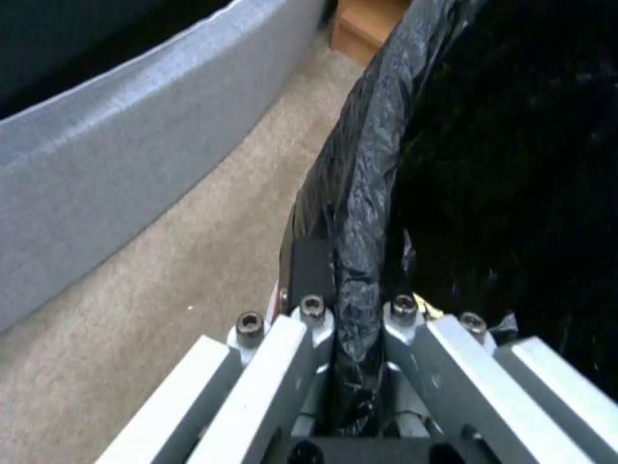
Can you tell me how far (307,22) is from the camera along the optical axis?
26.05 inches

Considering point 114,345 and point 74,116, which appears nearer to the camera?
point 74,116

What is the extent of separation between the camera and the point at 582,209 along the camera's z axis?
178 mm

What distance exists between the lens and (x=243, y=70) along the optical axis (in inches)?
19.90

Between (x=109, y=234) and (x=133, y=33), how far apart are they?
20.5 cm

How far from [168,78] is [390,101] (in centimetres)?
37.3

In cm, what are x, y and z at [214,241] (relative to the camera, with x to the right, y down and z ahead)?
(-15.2, 1.4, 50.1)

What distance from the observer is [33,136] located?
315 millimetres

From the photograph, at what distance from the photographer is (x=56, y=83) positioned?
1.076 ft

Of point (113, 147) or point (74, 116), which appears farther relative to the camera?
point (113, 147)

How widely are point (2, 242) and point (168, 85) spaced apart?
22.0 centimetres

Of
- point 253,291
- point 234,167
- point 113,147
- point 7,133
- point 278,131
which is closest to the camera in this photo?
point 7,133

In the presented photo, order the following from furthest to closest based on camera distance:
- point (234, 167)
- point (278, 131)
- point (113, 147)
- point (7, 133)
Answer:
1. point (278, 131)
2. point (234, 167)
3. point (113, 147)
4. point (7, 133)

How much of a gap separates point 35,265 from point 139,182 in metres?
0.138

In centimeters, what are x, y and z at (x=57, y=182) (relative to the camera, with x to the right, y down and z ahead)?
(-27.8, -4.0, 34.2)

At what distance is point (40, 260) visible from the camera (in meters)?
0.373

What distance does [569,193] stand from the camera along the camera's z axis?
18.1cm

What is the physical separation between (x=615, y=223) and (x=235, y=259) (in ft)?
1.420

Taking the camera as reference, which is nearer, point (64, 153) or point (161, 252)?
point (64, 153)

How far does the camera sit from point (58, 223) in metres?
0.367

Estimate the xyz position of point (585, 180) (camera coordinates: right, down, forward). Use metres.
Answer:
(0.154, -0.021, 0.172)

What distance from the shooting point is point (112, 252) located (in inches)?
18.01

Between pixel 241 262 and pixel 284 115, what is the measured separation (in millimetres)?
277
